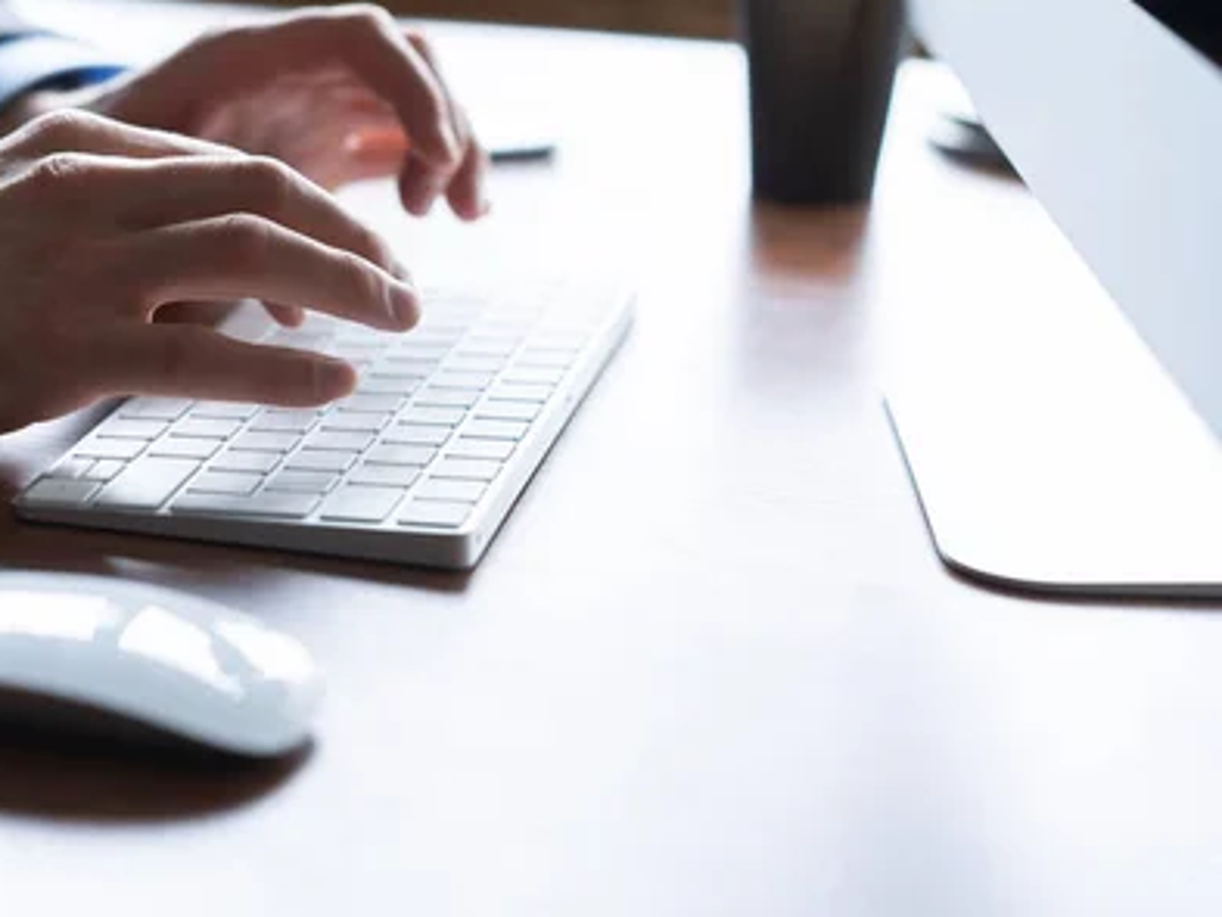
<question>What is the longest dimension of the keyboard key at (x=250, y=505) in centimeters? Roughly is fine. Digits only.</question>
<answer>4</answer>
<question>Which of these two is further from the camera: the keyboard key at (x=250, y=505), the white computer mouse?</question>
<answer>keyboard key</answer>
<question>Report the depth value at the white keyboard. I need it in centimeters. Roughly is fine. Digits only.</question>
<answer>97</answer>
